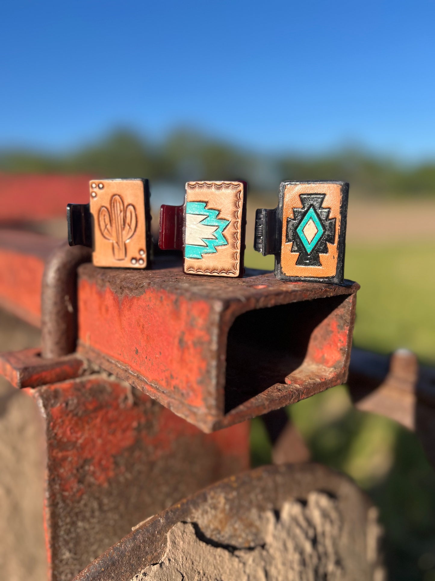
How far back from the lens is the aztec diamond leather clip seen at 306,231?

Approximately 37.1 cm.

